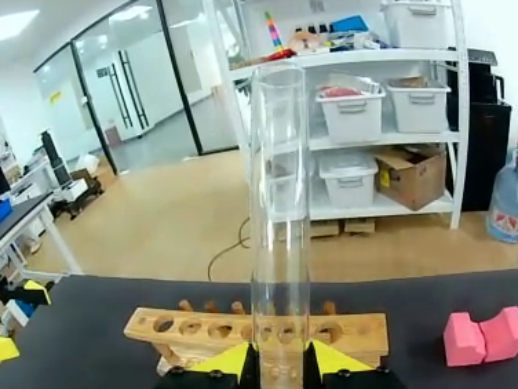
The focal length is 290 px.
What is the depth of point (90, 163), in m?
3.187
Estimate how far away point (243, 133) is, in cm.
139.5
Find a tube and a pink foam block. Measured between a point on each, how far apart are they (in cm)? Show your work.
Tube: pixel (281, 182), depth ≈ 11.4 cm
Pink foam block: pixel (504, 331), depth ≈ 22.0 cm
Gap across the image ≈ 24.4 cm
Depth gap = 22.0 − 11.4 = 10.6 cm
Total distance = √(gap across the image² + depth gap²) = √(24.4² + 10.6²) = 26.6 cm
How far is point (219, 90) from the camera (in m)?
2.984
